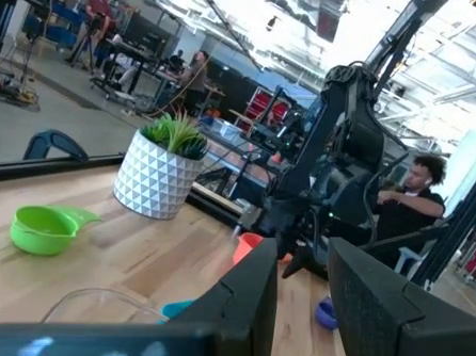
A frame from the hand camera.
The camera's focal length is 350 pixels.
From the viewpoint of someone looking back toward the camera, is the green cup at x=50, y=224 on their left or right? right
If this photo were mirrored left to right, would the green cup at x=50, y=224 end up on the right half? yes
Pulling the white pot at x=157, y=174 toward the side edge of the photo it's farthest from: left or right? right
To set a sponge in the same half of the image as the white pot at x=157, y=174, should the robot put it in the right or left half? left
